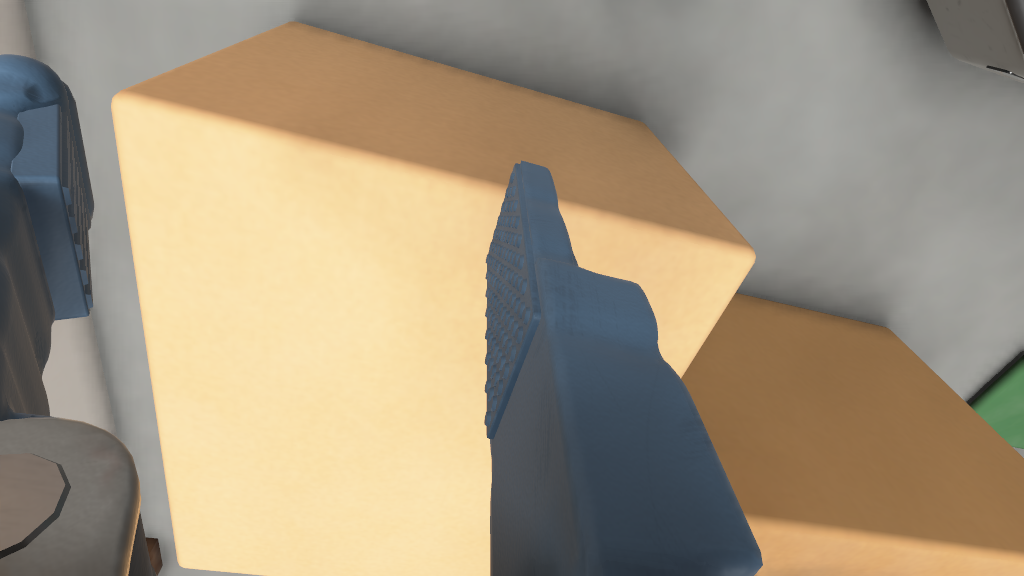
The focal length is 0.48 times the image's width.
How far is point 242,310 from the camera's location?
0.970 feet

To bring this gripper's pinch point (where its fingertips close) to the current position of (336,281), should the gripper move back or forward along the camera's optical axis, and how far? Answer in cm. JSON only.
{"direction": "forward", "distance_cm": 14.4}

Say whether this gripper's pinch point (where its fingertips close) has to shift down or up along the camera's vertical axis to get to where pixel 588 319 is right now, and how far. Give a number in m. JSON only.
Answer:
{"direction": "down", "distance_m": 0.026}

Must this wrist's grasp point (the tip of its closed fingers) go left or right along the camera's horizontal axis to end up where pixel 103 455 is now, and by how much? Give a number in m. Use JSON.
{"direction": "left", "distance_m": 0.033}

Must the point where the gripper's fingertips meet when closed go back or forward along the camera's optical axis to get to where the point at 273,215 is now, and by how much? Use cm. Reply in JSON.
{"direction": "forward", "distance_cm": 12.0}

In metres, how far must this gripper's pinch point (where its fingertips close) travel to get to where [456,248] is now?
0.138

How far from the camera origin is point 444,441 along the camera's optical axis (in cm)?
36.7

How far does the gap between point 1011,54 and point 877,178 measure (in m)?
0.190

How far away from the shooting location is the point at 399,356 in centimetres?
32.0

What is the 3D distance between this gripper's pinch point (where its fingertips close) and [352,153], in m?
0.137

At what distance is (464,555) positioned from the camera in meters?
0.455

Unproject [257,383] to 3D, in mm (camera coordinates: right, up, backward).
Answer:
(-164, -61, -328)

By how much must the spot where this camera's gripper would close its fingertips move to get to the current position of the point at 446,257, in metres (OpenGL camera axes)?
(-0.032, -0.005, -0.138)

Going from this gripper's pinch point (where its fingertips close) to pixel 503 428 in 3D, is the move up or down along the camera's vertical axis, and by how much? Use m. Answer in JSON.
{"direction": "down", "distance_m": 0.046}

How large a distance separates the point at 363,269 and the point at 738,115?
0.410 metres

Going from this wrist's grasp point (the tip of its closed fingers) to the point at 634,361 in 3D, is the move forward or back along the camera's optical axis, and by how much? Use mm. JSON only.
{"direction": "back", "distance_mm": 70}

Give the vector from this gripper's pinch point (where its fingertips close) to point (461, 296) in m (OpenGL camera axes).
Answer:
(-0.025, -0.026, -0.153)

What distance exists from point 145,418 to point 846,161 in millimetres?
931

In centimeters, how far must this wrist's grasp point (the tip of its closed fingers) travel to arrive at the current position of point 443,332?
17.9

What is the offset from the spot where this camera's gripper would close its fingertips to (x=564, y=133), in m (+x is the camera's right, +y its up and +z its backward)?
(0.043, 0.094, -0.239)
